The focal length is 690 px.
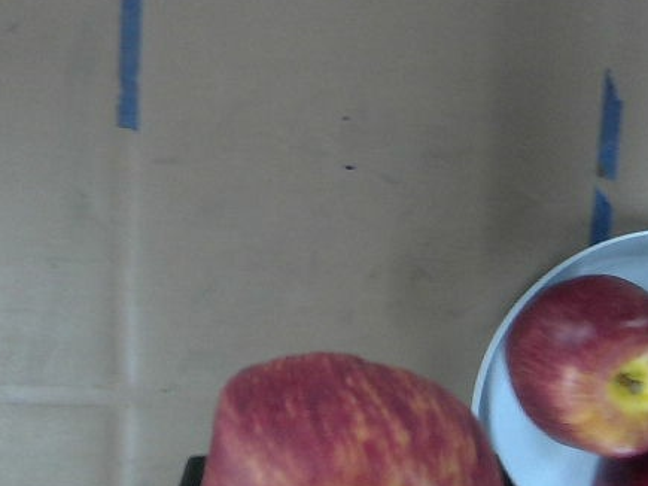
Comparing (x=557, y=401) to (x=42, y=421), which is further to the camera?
(x=42, y=421)

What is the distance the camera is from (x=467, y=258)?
34.7cm

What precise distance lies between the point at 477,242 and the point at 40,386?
0.229 metres

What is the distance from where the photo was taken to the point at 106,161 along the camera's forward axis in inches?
12.93

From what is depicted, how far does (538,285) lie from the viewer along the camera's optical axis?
1.077ft

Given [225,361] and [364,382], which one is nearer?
[364,382]

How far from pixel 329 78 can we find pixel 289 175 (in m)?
0.050

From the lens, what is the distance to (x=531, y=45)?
1.110 ft

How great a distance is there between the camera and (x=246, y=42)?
0.328 m

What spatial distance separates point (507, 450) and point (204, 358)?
0.158m

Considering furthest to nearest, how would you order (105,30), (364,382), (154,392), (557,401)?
(154,392) → (105,30) → (557,401) → (364,382)

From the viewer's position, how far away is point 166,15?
1.061ft

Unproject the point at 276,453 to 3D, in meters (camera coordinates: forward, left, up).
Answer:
(0.117, 0.008, -0.036)

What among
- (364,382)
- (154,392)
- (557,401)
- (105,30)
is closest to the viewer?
(364,382)

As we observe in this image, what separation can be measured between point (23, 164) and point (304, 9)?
15.4 cm

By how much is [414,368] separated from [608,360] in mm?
99

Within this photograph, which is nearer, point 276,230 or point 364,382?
point 364,382

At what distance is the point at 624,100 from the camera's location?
345 mm

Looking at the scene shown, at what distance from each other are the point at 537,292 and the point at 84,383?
22.3 cm

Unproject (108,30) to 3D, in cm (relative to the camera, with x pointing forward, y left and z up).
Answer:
(32.2, 10.2, 10.0)

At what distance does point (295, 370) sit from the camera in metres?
0.138

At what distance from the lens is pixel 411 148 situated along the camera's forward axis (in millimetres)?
339

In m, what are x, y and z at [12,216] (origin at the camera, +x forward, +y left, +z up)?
(0.328, 0.151, 0.013)
